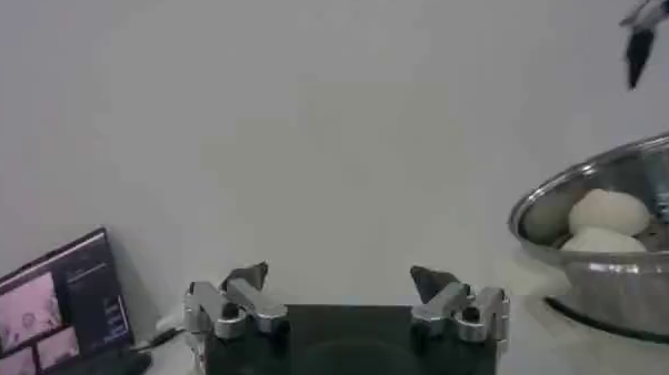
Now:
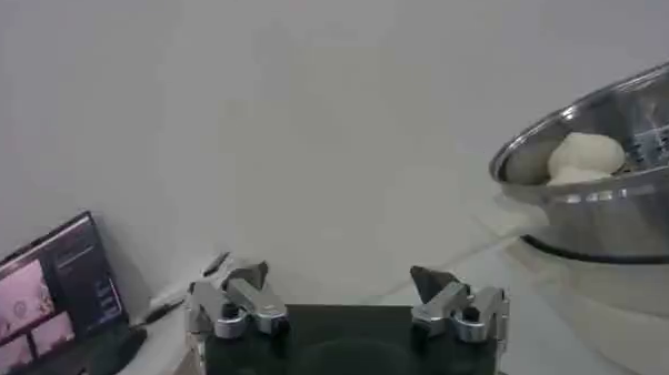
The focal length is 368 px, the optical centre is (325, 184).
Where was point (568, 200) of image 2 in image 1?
[590, 266]
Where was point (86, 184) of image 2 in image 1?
[104, 201]
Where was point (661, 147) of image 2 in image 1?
out of view
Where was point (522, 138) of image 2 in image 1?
[542, 190]
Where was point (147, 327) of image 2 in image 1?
[152, 351]
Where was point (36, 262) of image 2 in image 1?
[48, 274]
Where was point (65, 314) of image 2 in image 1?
[71, 329]
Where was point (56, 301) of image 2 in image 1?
[64, 315]
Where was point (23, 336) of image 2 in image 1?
[29, 348]
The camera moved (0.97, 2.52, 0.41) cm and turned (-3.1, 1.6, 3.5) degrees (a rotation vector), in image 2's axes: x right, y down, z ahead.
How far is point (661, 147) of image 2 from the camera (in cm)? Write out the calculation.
In image 1: out of view, so can't triangulate
Depth by eye: about 42.4 cm
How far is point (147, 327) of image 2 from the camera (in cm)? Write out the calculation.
In image 1: (152, 351)
Lens distortion: small
With the camera's turn undone = (152, 351) rotated by (3.1, -1.6, -3.5) degrees = (153, 340)
Shift in y = 340 - 327 = 13 px
Pixels from centre = 340 - 184 = 156 px
Depth = (focal length * move down - pixels from centre * move ahead) / shift = (368 * 2.52 - 156 * 0.41) / 13 = (927.36 - 63.96) / 13 = 863.4 / 13 = 66.4 cm
